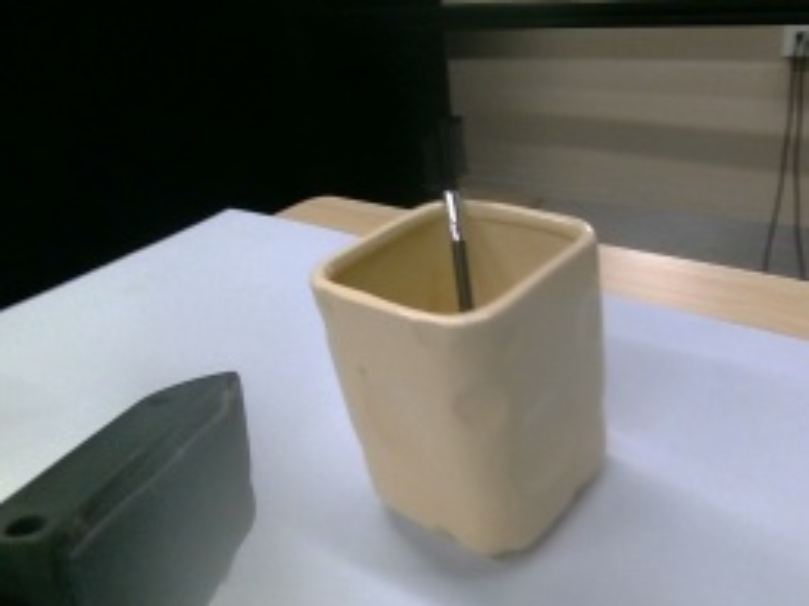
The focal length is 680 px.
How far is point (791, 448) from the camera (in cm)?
28.8
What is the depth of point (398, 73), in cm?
126.8
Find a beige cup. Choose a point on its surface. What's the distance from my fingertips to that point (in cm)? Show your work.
Where the fingertips would meet: at (561, 391), depth ~ 11.2 cm
Beige cup: at (470, 385), depth ~ 20.6 cm
Forward = object depth - fingertip depth = 20.6 - 11.2 = 9.4 cm
Right of the fingertips ~ -2.0 cm
Down from the fingertips ~ 0.4 cm
Total distance = sqrt(forward**2 + right**2 + down**2) = sqrt(9.4**2 + (-2.0)**2 + 0.4**2) = 9.6 cm
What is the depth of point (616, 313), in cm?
39.5
